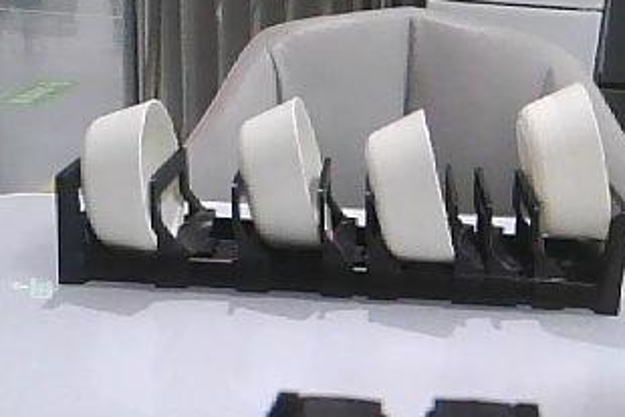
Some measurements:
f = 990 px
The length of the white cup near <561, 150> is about 105 millimetres.
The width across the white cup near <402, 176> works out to 46 millimetres.
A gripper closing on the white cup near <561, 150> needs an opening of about 56 millimetres.
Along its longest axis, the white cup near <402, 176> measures 101 millimetres.
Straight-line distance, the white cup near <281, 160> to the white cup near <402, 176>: 86 millimetres.
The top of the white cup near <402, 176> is 118 millimetres above the tabletop.
